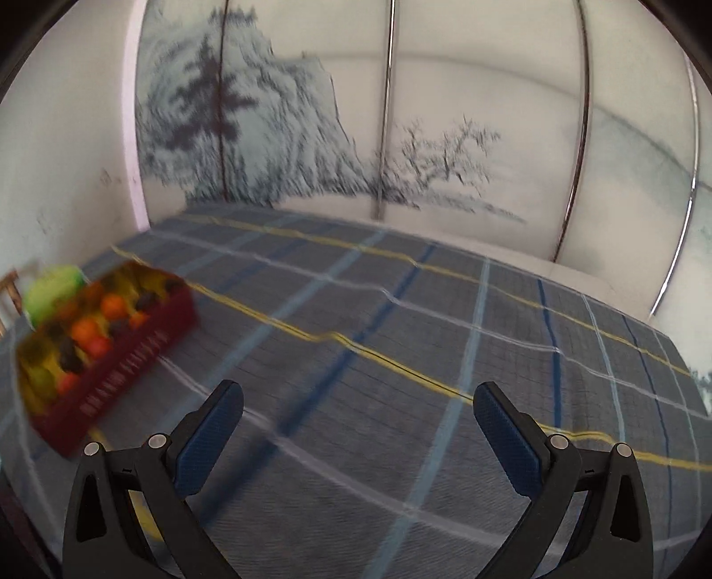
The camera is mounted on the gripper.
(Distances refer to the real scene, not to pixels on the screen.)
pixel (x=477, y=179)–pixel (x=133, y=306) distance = 73.2 centimeters
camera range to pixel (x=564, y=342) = 28.3 centimeters
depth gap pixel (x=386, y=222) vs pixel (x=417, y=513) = 57.2 centimeters
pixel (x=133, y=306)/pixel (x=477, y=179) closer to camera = pixel (x=133, y=306)
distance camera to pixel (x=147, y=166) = 74.9 centimeters
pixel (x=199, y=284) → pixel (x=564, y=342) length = 51.1 centimeters
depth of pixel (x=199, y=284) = 34.8 centimeters
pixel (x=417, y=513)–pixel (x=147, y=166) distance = 125.6 centimeters
